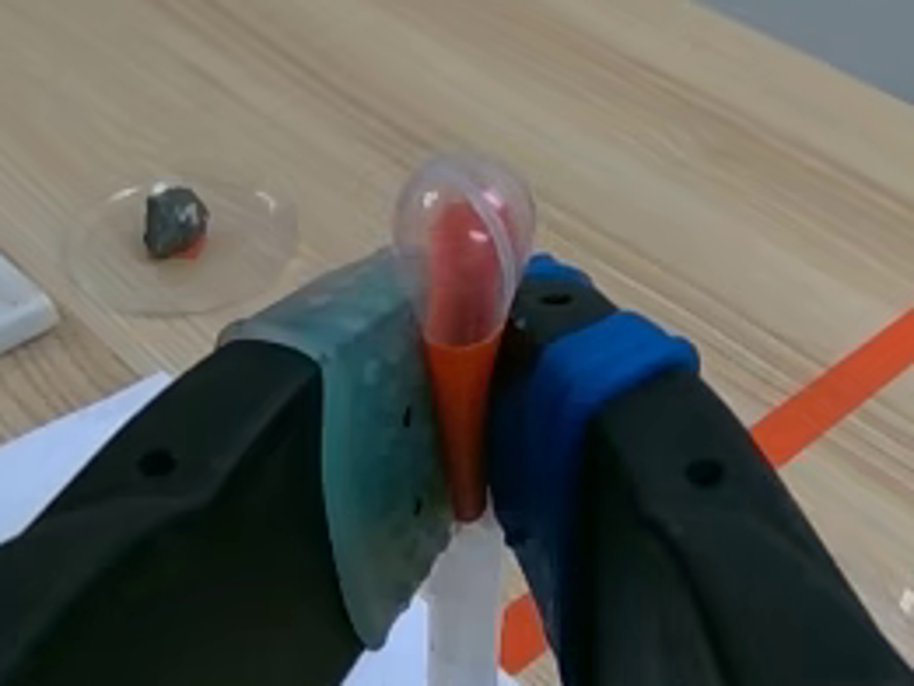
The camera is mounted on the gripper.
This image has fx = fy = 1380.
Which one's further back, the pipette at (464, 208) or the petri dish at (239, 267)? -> The petri dish
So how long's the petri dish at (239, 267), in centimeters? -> About 9.0 cm
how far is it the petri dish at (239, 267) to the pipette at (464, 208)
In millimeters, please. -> About 467 mm
